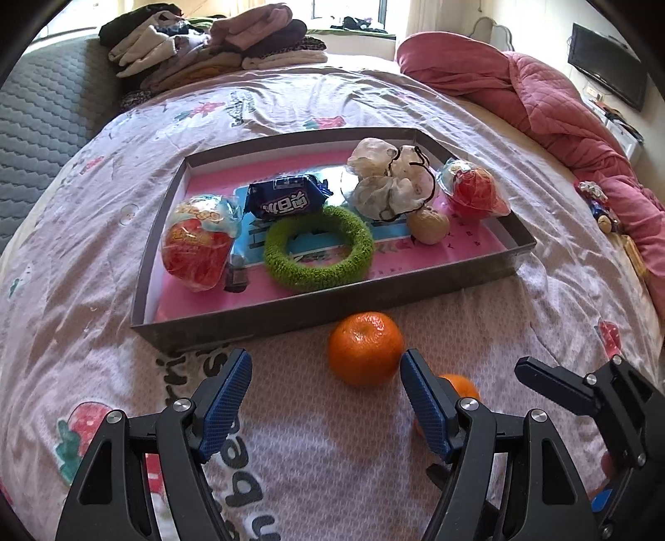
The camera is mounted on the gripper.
Q1. Pixel (176, 219): less than 7 centimetres from camera? Return a boolean.
A1. false

Q2. I want to know how far pixel (224, 114) is from pixel (423, 200). No need to be exact. Spell it out.
A2. forty-two centimetres

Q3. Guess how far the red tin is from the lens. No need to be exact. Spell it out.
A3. not visible

Q4. Give the pixel coordinates of the shallow grey box.
A4. (291, 321)

Q5. I want to know how far pixel (158, 248) is from the blue snack packet near (287, 202). No need to be exact. Spell it out.
A5. eleven centimetres

